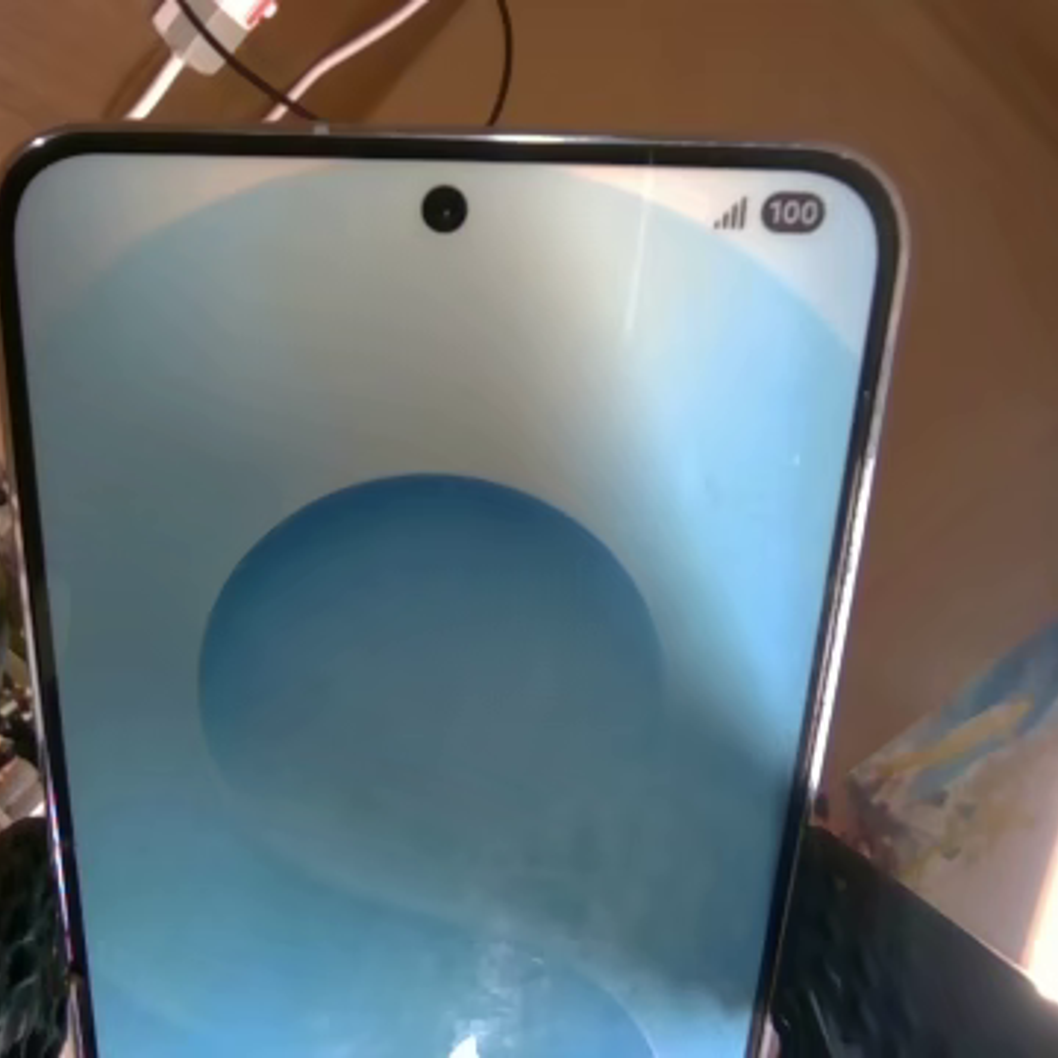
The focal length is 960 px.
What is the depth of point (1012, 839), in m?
2.61
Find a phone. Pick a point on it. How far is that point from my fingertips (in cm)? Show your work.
Where the fingertips would meet: pixel (414, 869), depth ≈ 9.5 cm
Phone: pixel (439, 380), depth ≈ 7.4 cm
Forward = object depth − fingertip depth = 7.4 − 9.5 = -2.1 cm
Right of the fingertips ≈ 0.2 cm
Down from the fingertips ≈ -4.5 cm
Distance = √(forward² + right² + down²) = √((-2.1)² + 0.2² + (-4.5)²) = 5.0 cm
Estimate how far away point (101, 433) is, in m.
0.07
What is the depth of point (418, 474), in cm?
7.6
